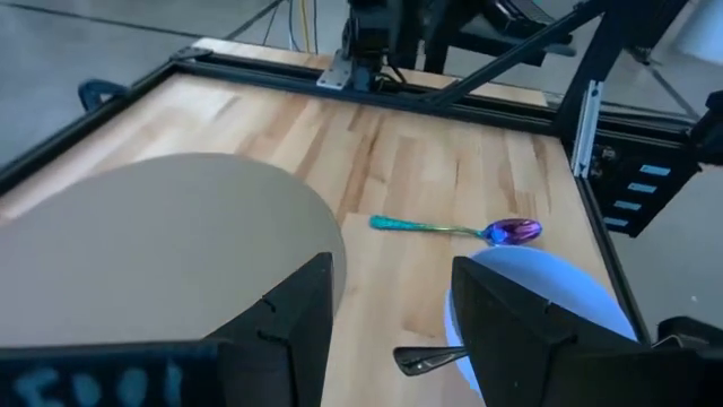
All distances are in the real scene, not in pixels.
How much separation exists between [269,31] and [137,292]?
10.562 feet

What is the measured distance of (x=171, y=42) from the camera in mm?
2784

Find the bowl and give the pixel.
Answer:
(538, 284)

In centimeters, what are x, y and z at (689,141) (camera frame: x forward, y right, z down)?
(61.7, 55.4, -11.0)

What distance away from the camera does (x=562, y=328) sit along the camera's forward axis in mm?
64

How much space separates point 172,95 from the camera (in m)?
0.636

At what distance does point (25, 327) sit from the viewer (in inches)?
12.75

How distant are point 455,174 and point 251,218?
295 millimetres

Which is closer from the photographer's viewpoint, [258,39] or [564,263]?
[564,263]

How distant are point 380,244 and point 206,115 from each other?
0.378m

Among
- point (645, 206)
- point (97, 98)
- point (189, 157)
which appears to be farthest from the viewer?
point (645, 206)

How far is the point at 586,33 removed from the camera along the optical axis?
550mm

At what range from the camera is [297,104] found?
647mm

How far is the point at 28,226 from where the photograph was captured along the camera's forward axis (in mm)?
403

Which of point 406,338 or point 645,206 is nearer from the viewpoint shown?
point 406,338

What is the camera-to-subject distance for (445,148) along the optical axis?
58.7 centimetres

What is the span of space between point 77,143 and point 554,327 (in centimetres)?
64.6

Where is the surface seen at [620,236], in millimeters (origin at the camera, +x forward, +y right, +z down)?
(711, 503, 59)
